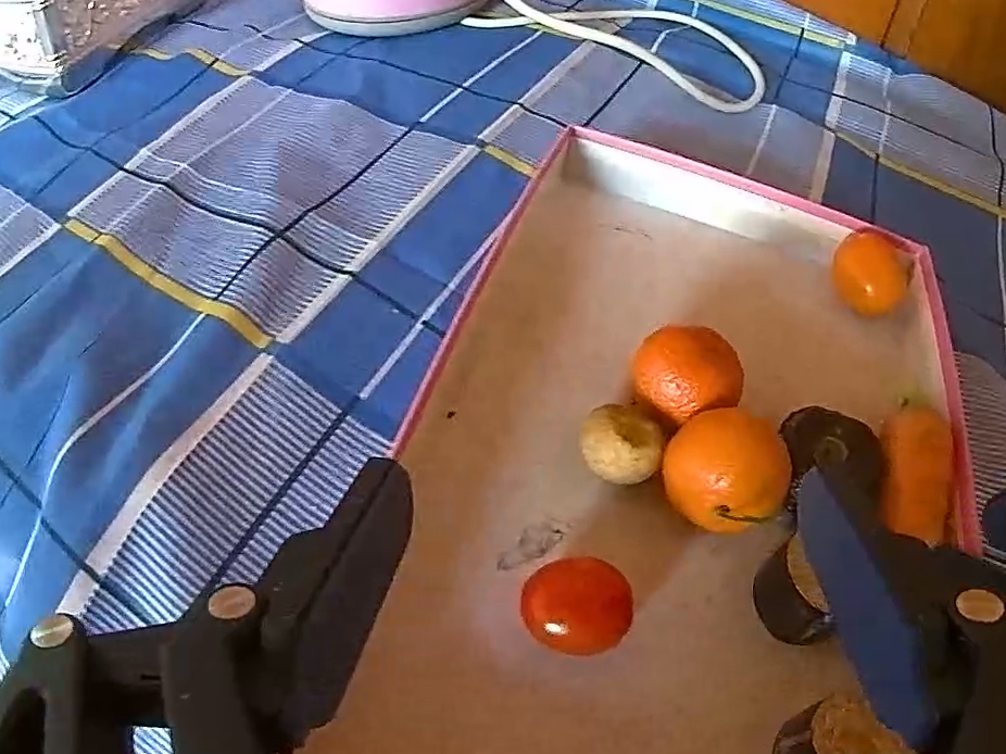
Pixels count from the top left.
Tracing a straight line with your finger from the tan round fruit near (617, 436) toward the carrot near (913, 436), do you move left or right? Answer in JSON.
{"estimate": "right"}

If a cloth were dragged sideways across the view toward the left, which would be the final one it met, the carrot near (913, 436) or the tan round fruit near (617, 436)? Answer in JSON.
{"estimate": "the tan round fruit"}

